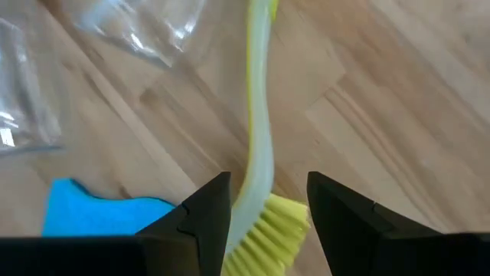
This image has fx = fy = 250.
Operator: To move the view from the yellow-green brush near x=269, y=227 over to the blue sponge near x=82, y=215, should the frame pan left or right?
Robot: Left.
Operator: If the gripper closed right now aiming at the blue sponge near x=82, y=215, on which side of the blue sponge near x=82, y=215, from the camera's view, would the gripper close, right or left?
Robot: Right.
